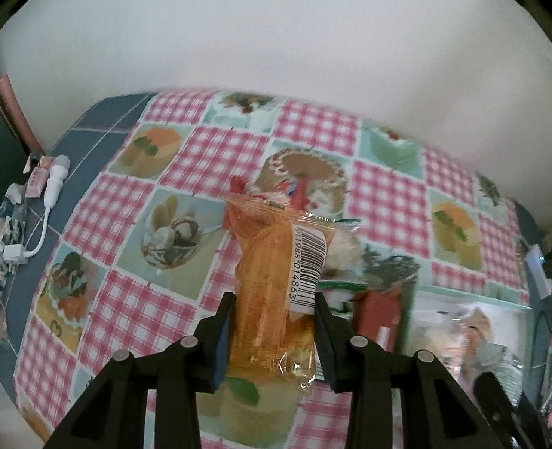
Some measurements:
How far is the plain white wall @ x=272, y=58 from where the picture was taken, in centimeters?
31.3 cm.
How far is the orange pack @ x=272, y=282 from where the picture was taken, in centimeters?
10.9 cm.
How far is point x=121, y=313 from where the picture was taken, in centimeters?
18.7 cm.
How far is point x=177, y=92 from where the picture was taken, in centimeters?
35.5 cm.
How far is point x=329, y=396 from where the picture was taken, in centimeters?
16.2 cm.
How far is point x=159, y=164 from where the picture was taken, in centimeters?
29.1 cm.
